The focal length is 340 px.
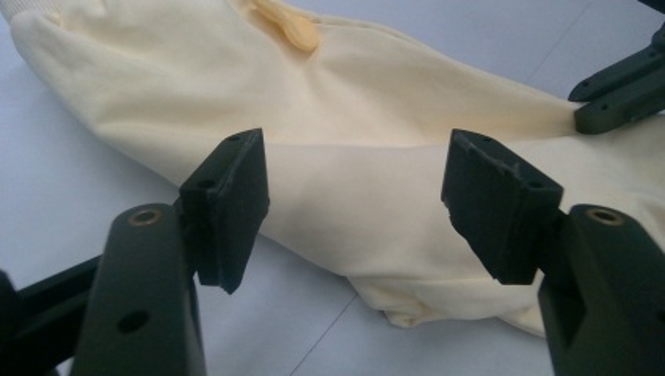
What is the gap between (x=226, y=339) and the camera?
145mm

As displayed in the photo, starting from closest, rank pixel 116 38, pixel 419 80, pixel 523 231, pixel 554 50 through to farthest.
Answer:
1. pixel 523 231
2. pixel 116 38
3. pixel 419 80
4. pixel 554 50

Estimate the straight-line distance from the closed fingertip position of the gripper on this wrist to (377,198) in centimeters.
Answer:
4.7

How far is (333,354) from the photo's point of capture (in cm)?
15.0

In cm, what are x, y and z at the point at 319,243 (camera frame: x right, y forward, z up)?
(-0.6, 14.5, -2.4)

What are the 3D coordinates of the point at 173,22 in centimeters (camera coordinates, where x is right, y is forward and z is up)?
(-7.8, 16.6, 8.2)

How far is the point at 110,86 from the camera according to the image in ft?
0.497

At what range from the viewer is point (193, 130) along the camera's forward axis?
0.529 ft

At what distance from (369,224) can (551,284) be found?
0.253 feet

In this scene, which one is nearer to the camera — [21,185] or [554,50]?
[21,185]

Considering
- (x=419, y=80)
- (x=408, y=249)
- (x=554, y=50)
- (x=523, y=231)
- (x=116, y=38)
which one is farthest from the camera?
(x=554, y=50)

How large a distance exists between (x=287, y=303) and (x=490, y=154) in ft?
0.363

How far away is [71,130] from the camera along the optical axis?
0.178 meters

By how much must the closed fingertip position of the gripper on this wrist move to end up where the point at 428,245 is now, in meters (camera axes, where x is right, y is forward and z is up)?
(0.036, 0.035, -0.029)

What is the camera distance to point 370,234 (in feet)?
0.470

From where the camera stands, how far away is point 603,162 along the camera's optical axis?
0.204 metres

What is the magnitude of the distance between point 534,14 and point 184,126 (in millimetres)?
342

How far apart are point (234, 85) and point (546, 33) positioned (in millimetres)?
301

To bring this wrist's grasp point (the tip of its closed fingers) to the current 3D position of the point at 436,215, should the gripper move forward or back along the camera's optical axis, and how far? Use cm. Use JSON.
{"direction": "forward", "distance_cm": 4.3}

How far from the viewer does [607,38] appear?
0.331 meters

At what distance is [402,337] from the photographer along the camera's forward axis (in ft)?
0.523

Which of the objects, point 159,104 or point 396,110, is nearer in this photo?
point 159,104

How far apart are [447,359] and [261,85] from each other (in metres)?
0.165

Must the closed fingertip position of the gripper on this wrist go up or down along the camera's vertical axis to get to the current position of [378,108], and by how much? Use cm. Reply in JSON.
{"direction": "up", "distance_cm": 4.3}

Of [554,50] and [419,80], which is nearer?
[419,80]

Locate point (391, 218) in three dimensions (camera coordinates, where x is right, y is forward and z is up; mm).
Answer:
(25, 147, -13)
